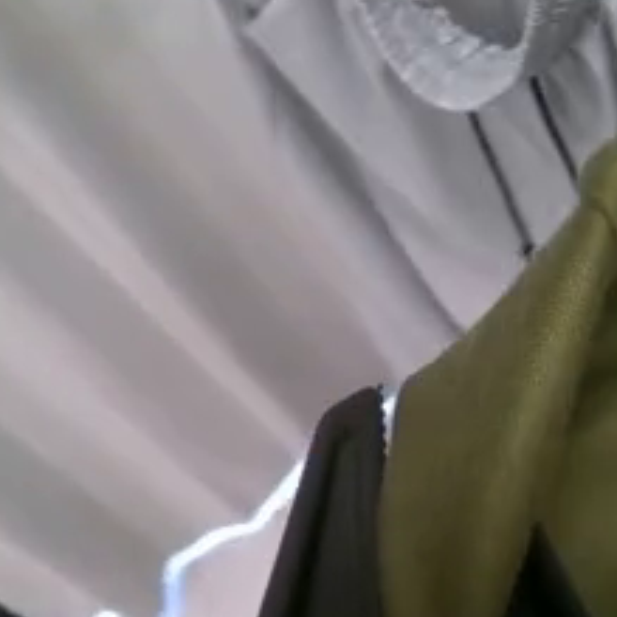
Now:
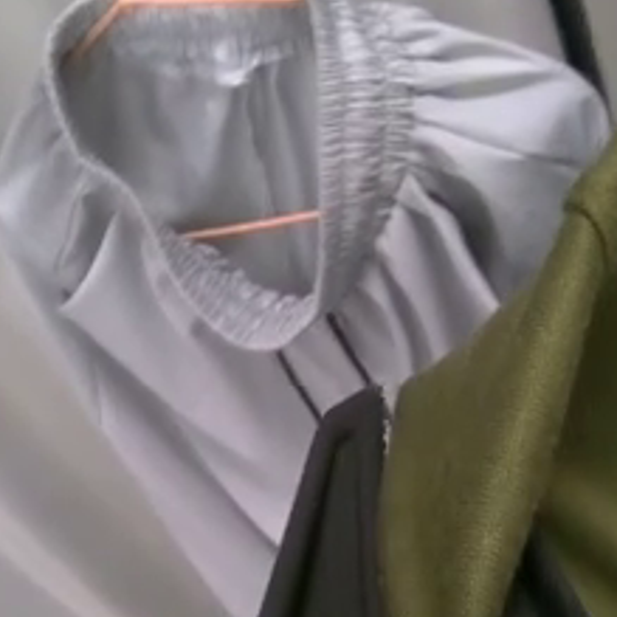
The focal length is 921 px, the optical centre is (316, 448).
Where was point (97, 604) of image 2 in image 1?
[232, 365]
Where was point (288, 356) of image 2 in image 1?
[482, 118]
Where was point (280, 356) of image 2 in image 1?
[472, 117]
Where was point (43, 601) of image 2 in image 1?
[180, 358]
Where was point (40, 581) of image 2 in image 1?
[179, 338]
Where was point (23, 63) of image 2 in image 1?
out of view
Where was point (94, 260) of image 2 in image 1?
out of view
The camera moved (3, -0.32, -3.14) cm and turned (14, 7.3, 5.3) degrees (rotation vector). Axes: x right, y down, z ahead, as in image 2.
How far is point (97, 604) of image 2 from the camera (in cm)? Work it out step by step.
In image 1: (232, 365)
Lens distortion: small
Corrected for the turn = (232, 365) rotated by (-14, -7.3, -5.3) degrees = (113, 606)
Shift in x = 113 - 97 = 16 px
Pixels from centre = 113 - 316 = -203 px
Depth = (focal length * move right - pixels from centre * move ahead) / shift = (921 * 3 - (-203) * (-3.14)) / 16 = (2763 - 637.42) / 16 = 2125.58 / 16 = 132.8 cm
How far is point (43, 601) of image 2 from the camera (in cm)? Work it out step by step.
In image 1: (180, 358)
Lens distortion: small
Corrected for the turn = (180, 358) rotated by (-14, -7.3, -5.3) degrees = (58, 604)
Shift in x = 58 - 43 = 15 px
Pixels from centre = 58 - 316 = -258 px
Depth = (focal length * move right - pixels from centre * move ahead) / shift = (921 * 3 - (-258) * (-3.14)) / 15 = (2763 - 810.12) / 15 = 1952.88 / 15 = 130.2 cm
